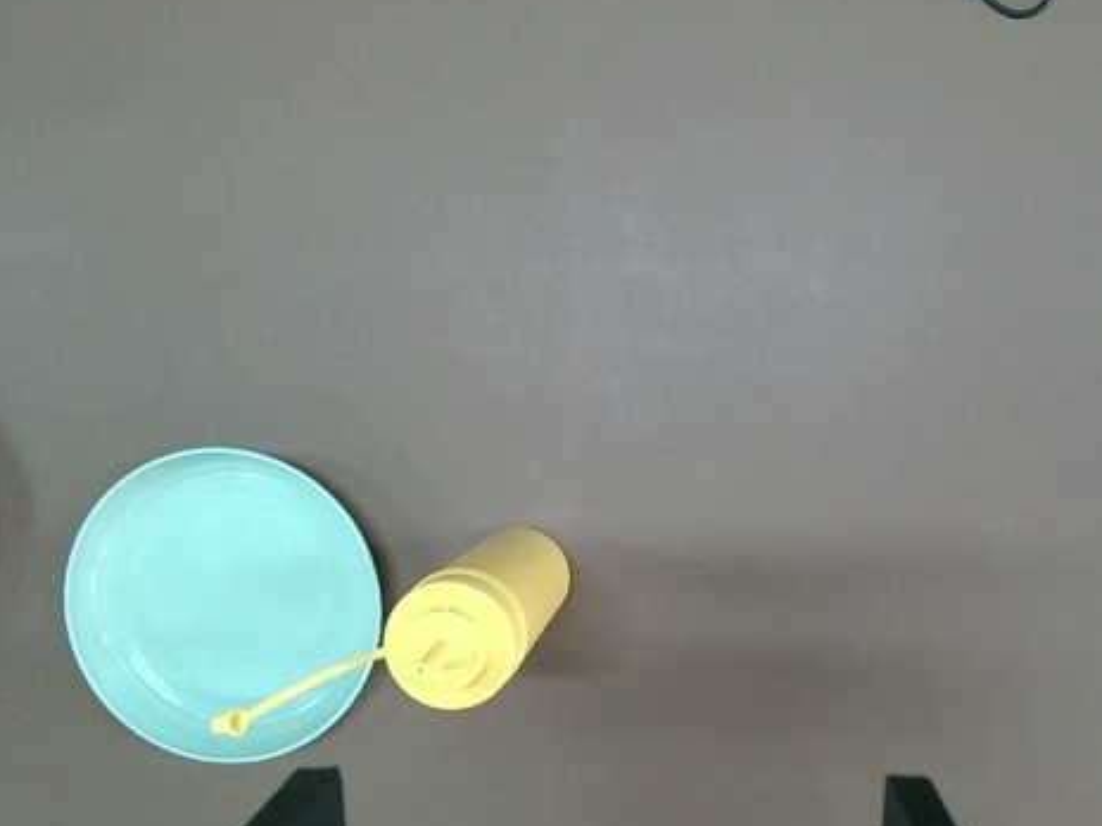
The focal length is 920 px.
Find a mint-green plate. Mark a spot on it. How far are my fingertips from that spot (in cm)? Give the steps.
Where the fingertips would meet: at (622, 798), depth ~ 16.4 cm
Mint-green plate: at (219, 577), depth ~ 58.2 cm
Ahead = object depth - fingertip depth = 58.2 - 16.4 = 41.8 cm
Right of the fingertips ~ -28.4 cm
Down from the fingertips ~ 1.3 cm
Distance = sqrt(ahead**2 + right**2 + down**2) = sqrt(41.8**2 + (-28.4)**2 + 1.3**2) = 50.6 cm
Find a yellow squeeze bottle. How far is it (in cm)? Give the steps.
Location: (457, 637)
Edge pixels: (435, 573), (521, 658)
Apparent size = sqrt((521 - 435)**2 + (658 - 573)**2) = 121 px
True size ~ 5.6 cm
Distance from the camera = focal length * true size / apparent size = 920 * 5.6 / 121 = 42.6 cm
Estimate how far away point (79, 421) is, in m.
0.583
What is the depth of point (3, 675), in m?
0.596
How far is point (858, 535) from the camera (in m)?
0.580
